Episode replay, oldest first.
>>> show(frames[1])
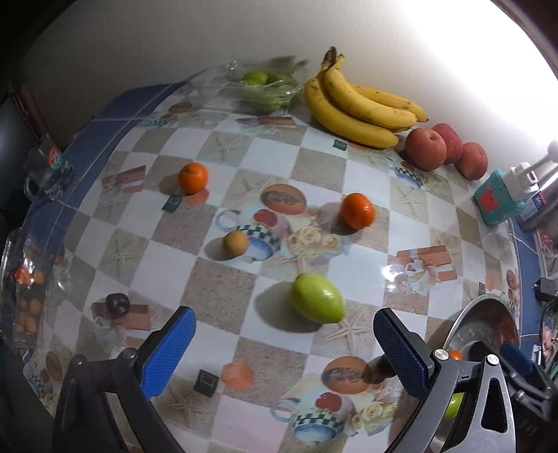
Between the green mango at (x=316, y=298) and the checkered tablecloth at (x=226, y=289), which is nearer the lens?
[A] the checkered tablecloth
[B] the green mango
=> [B]
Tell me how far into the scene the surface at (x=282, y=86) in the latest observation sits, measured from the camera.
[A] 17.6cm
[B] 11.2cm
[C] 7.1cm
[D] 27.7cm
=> [D]
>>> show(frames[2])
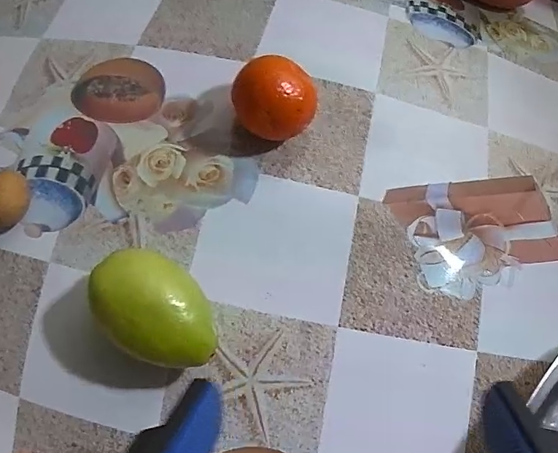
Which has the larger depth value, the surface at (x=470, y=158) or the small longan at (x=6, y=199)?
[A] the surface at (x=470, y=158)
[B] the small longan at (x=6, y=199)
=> [A]
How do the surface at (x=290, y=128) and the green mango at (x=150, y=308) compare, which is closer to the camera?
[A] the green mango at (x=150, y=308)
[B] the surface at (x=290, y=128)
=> [A]
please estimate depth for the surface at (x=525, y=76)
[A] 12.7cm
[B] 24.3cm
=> [B]
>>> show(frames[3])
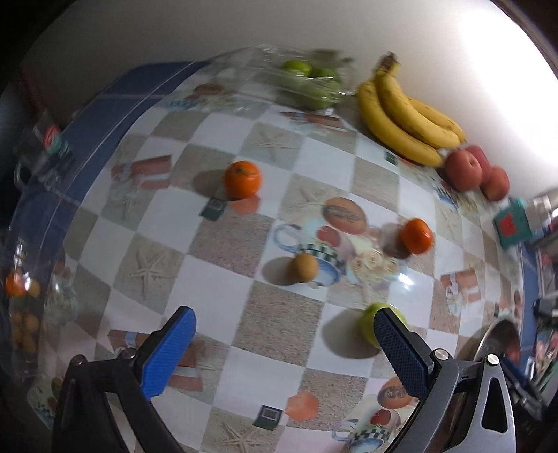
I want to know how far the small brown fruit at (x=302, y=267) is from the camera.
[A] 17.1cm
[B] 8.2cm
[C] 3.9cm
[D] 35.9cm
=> [A]
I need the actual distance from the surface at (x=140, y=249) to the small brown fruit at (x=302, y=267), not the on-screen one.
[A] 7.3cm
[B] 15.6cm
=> [B]
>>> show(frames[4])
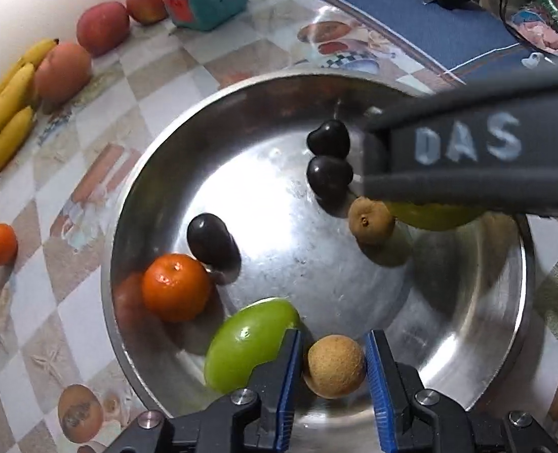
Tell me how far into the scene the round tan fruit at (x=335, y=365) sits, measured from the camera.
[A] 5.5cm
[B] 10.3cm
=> [B]
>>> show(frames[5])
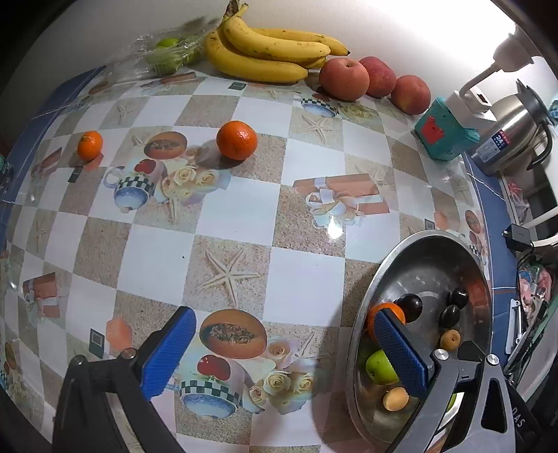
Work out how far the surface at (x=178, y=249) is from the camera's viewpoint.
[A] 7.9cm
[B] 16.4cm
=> [B]
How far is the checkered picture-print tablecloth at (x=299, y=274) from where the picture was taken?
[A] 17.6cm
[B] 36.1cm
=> [A]
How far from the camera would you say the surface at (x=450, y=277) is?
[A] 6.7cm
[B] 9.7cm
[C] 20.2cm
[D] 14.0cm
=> [C]
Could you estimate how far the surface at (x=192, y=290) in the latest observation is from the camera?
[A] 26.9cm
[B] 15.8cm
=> [B]
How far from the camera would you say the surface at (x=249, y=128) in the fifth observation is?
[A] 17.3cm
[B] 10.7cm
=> [A]
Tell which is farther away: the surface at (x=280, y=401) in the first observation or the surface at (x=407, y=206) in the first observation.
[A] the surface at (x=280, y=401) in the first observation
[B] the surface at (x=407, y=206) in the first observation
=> [B]
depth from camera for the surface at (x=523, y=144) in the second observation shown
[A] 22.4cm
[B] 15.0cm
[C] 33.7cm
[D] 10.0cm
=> [A]
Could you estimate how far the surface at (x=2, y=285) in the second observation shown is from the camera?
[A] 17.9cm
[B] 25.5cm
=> [A]
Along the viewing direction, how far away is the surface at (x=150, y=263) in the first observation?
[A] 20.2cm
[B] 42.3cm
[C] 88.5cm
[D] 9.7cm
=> [A]
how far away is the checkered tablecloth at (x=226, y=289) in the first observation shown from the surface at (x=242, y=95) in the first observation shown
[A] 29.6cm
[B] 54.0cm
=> [A]
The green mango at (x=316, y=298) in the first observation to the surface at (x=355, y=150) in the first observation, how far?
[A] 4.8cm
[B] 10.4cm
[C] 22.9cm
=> [C]
